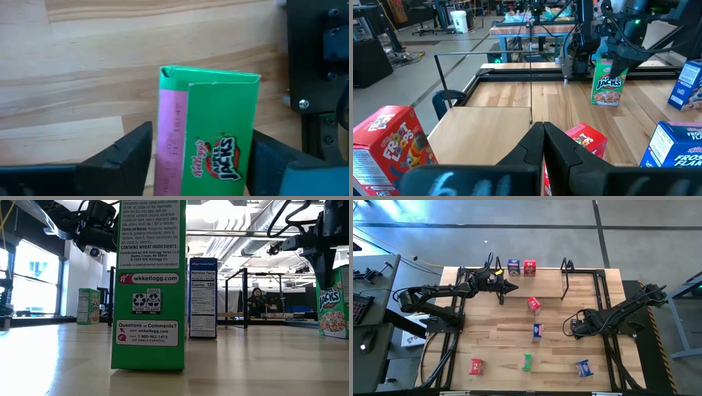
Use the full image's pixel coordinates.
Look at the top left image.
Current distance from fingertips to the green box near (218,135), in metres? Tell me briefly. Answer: The green box near (218,135) is located 0.041 metres from the end effector's fingertips.
